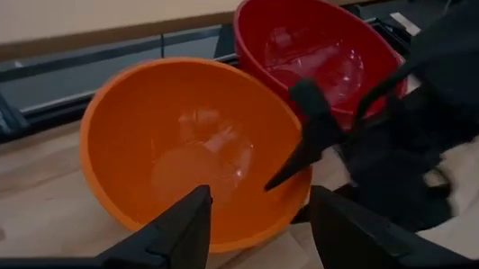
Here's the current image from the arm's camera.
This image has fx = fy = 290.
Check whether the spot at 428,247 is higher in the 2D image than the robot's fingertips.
No.
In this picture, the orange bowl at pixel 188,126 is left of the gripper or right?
Left, I think.
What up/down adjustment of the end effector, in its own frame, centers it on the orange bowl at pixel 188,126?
It's 3.7 cm down in the gripper's frame.
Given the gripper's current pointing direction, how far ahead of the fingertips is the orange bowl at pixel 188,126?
24.6 cm in the pointing direction.
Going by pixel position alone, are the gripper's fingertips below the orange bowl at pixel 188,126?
Yes.
